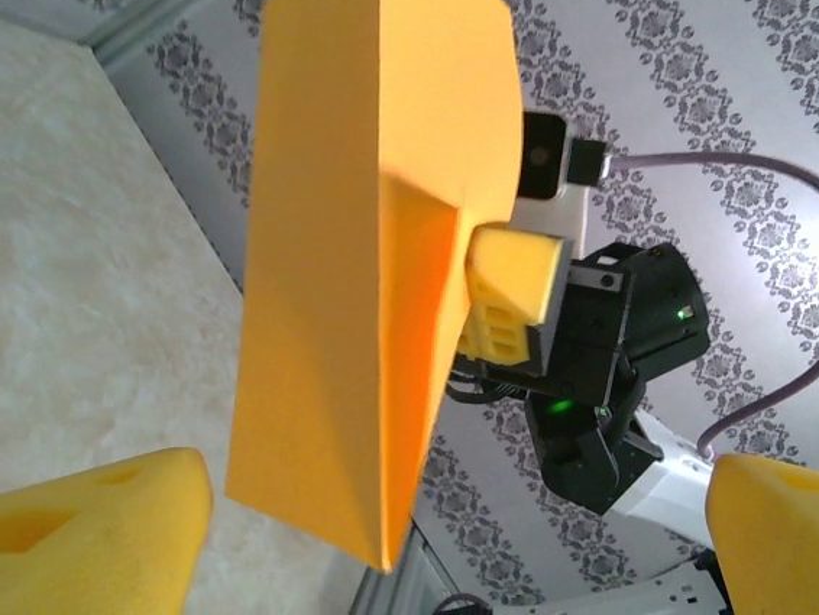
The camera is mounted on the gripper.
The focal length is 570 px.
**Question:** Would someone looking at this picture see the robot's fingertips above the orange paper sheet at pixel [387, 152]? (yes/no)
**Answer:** No.

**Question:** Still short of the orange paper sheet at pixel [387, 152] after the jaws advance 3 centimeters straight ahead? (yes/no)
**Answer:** Yes.

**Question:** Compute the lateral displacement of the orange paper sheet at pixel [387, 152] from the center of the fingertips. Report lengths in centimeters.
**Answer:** Left 1.9 centimeters.

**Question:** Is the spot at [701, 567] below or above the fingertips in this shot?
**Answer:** Below.

